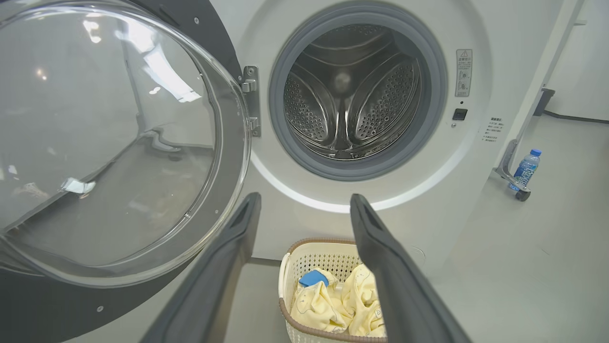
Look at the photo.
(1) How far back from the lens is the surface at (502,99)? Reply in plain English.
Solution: 15.4 inches from the camera.
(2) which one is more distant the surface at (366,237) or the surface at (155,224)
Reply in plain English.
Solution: The surface at (155,224) is more distant.
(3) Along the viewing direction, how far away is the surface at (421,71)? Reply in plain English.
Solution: The camera is 16.0 inches from the surface at (421,71).
